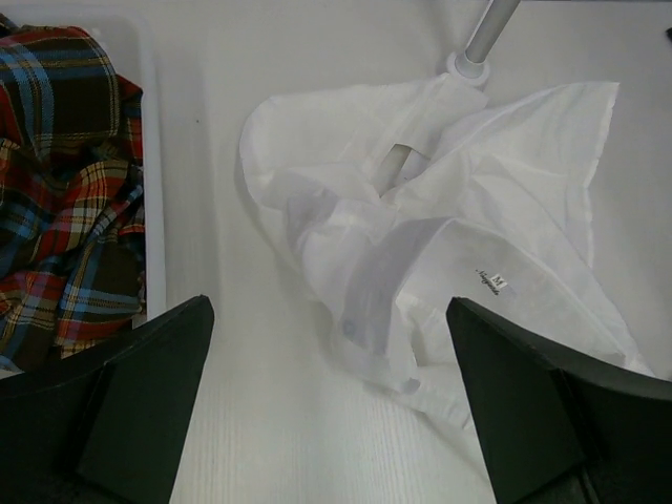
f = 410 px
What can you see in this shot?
A white garment with a label, a white bin with plaid fabric in it, a metal post, and two dark gripper fingers on a white surface.
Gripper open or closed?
Open, fingers wide apart
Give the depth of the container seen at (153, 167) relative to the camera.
34 centimeters
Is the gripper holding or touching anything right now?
It isn't holding anything; there's nothing gripped between the fingers.
